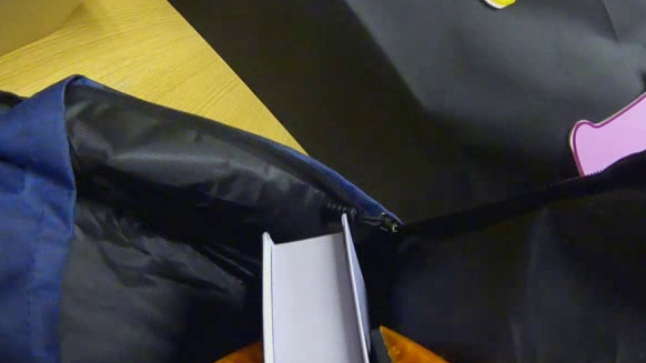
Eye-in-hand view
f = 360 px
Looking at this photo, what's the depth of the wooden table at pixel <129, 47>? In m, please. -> 0.280
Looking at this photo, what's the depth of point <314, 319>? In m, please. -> 0.119
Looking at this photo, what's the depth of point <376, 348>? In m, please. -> 0.117
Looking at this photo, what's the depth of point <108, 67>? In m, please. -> 0.245
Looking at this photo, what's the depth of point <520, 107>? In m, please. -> 0.418
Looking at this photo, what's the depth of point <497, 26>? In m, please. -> 0.378
